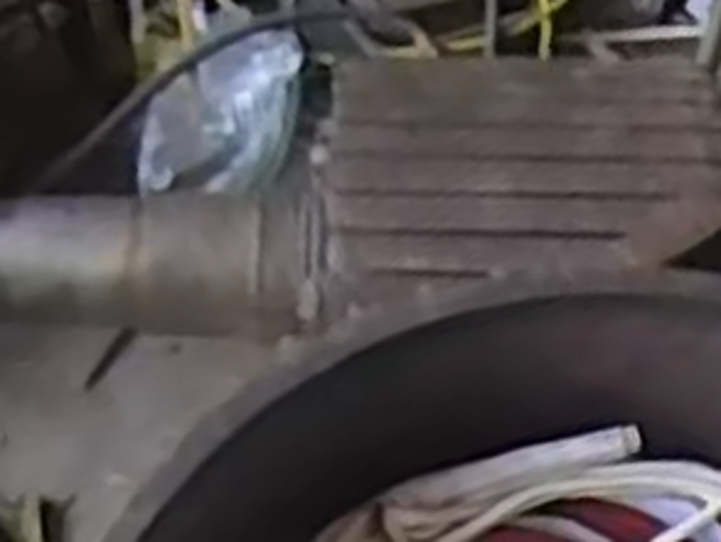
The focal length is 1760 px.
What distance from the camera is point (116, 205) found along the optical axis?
1017 mm

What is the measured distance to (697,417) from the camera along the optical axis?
62.3 centimetres

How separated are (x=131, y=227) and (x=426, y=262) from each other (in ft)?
0.619

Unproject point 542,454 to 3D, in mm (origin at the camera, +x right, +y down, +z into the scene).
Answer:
(62, 62, 594)

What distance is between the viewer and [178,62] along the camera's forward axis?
1206 mm

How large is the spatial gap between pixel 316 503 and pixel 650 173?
0.419m

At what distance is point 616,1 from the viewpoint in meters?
1.338

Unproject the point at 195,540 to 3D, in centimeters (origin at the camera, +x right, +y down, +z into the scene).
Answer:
(-4.8, 8.0, 52.3)

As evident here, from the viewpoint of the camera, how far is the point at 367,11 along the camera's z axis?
1264 mm

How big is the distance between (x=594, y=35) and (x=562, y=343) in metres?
0.771

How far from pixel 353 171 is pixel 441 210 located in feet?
0.167

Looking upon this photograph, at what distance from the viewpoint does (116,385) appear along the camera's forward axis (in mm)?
1142

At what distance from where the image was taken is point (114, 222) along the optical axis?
101.4cm

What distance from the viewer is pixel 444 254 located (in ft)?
2.995

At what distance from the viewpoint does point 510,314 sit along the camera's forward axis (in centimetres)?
57.4

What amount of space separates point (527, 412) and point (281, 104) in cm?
61.8

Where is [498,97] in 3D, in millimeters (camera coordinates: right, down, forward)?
(75, -94, 961)

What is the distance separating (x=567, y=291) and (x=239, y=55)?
0.662 metres
